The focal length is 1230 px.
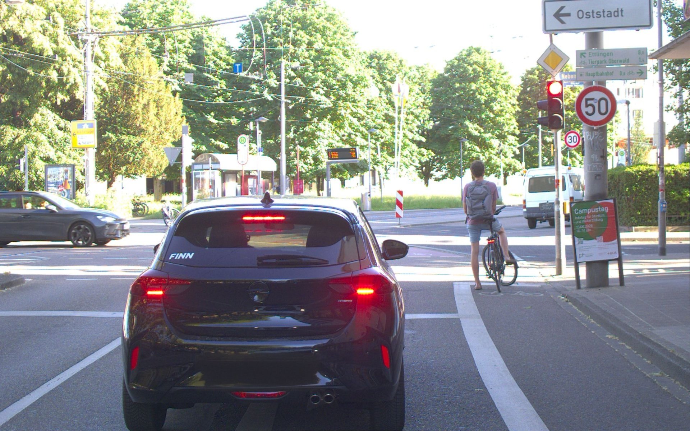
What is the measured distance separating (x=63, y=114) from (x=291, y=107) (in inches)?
688

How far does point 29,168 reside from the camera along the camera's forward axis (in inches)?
2325

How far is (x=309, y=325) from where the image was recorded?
6926 mm

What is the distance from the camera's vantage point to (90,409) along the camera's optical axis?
832cm

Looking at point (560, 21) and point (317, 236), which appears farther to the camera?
point (560, 21)

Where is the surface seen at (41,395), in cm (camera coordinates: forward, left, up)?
(902, 221, -134)

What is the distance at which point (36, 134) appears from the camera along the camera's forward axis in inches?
2347

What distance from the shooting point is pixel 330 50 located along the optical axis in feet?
250

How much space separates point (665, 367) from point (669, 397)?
1.29 meters

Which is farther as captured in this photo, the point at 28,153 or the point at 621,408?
the point at 28,153

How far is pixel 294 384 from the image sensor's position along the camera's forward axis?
6879 millimetres

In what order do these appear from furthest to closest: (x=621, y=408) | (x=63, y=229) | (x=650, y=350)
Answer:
(x=63, y=229)
(x=650, y=350)
(x=621, y=408)

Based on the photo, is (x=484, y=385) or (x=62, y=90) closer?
(x=484, y=385)

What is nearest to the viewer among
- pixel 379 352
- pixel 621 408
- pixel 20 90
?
pixel 379 352

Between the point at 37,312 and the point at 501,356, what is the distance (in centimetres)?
616

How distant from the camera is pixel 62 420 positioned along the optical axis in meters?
7.99

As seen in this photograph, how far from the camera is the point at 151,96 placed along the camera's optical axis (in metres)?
62.4

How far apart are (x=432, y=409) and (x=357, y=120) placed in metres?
68.9

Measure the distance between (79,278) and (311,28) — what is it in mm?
56104

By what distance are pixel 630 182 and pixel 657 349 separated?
2721cm

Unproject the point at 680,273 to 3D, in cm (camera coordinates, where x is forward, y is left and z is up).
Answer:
(2015, -553, -102)

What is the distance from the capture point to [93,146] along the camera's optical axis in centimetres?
5574

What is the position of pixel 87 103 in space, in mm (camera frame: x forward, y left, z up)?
(65446, 13574, 5689)
